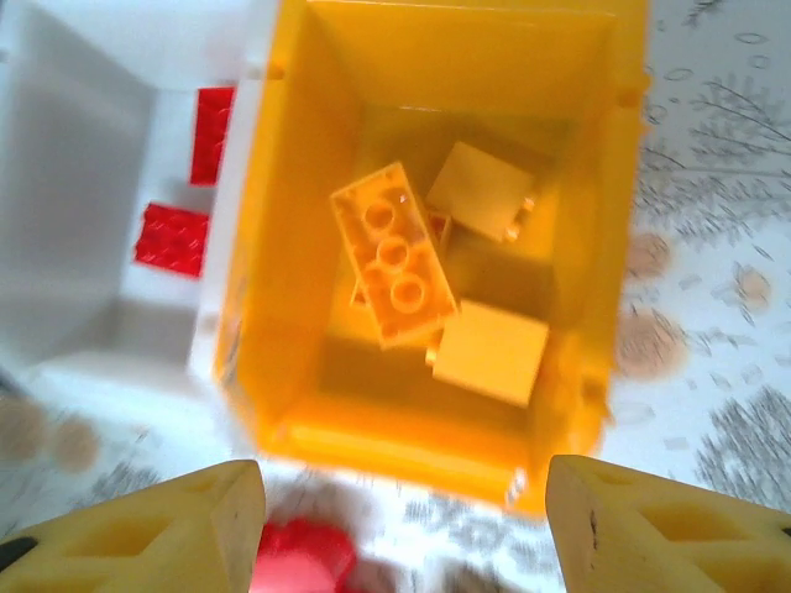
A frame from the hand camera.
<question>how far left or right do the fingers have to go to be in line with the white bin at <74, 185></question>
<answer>152 millimetres to the left.</answer>
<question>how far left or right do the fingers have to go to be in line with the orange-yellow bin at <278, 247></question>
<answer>44 millimetres to the left.</answer>
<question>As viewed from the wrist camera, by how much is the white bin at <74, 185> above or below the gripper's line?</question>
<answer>24 millimetres up.</answer>
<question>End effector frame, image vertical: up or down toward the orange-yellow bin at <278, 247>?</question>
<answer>Up.</answer>
